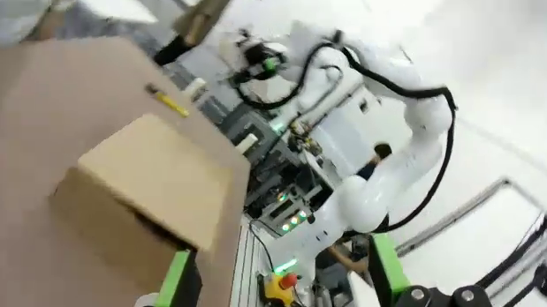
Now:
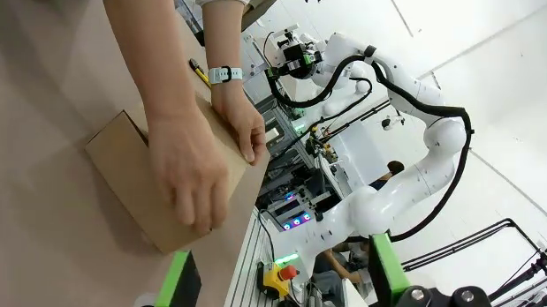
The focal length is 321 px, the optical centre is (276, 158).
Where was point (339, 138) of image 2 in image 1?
[320, 130]
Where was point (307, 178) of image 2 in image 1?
[296, 175]
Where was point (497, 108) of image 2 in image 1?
[473, 72]
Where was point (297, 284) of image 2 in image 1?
[301, 288]
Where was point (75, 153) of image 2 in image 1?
[39, 211]
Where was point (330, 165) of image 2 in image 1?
[315, 158]
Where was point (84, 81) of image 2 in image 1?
[38, 131]
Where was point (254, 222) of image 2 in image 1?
[247, 234]
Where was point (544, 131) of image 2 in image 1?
[524, 86]
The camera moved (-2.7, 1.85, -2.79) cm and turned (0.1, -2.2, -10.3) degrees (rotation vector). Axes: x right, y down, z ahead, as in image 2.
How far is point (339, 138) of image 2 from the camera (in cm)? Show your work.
Match in image 1: (320, 130)
Lens distortion: small
Corrected for the turn = (320, 130) rotated by (-0.1, 2.2, 10.3) degrees = (337, 140)
Parallax in x = 337 - 339 = -2 px, too small to triangulate
Depth by eye ~ 283.4 cm
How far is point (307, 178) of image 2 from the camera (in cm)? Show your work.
Match in image 1: (296, 175)
Lens distortion: small
Corrected for the turn = (296, 175) rotated by (-0.1, 2.2, 10.3) degrees = (305, 180)
Parallax in x = 305 - 307 = -2 px, too small to triangulate
Depth by eye ~ 282.5 cm
